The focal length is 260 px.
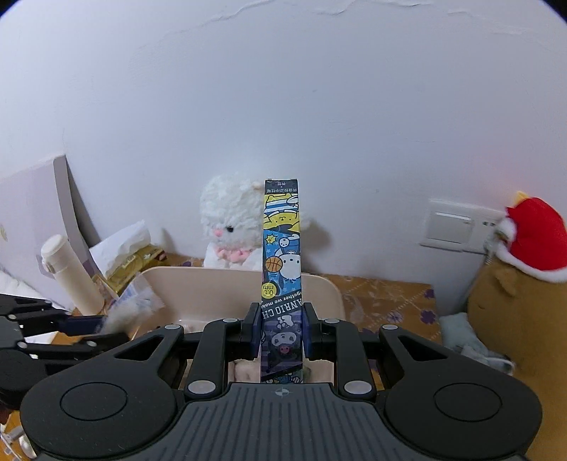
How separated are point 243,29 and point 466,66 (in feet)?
0.944

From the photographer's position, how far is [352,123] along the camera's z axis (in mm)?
328

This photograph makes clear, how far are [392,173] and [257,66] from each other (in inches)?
9.67

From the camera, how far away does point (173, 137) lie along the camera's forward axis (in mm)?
373

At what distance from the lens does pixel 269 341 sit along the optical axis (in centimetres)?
11.7

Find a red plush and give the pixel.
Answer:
(535, 241)

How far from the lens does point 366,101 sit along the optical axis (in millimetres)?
306

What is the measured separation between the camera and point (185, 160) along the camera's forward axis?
0.395m

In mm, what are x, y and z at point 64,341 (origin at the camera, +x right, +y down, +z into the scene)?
(-431, 182, 376)

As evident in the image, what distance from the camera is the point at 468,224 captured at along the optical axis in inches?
12.28

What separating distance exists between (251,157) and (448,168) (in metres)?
0.283

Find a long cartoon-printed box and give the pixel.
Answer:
(282,255)

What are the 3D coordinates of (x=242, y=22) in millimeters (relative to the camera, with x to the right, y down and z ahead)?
(-50, -307, 258)

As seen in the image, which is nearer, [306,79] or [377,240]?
[306,79]

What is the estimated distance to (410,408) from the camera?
1.82 inches

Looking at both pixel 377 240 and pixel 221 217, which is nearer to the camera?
pixel 221 217

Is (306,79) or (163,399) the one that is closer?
(163,399)

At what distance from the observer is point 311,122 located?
0.336 m

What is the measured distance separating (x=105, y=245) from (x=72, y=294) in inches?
4.79

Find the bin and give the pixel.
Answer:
(330, 287)
